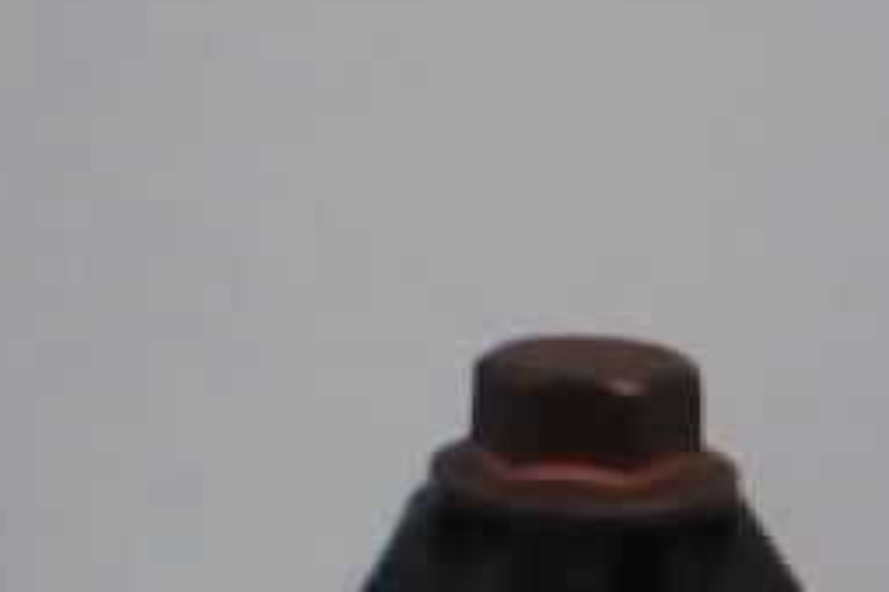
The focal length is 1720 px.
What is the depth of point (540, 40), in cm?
70.5
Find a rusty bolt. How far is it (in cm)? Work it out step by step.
Pixel: (565, 401)
Endpoints: (474, 406), (701, 406)
Apparent size = 701 - 474 = 227 px
Physical size ≈ 1.5 cm
Distance = focal length · physical size / apparent size = 1720 · 1.5 / 227 = 11.4 cm
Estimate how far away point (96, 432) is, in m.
0.779
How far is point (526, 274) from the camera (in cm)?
71.8
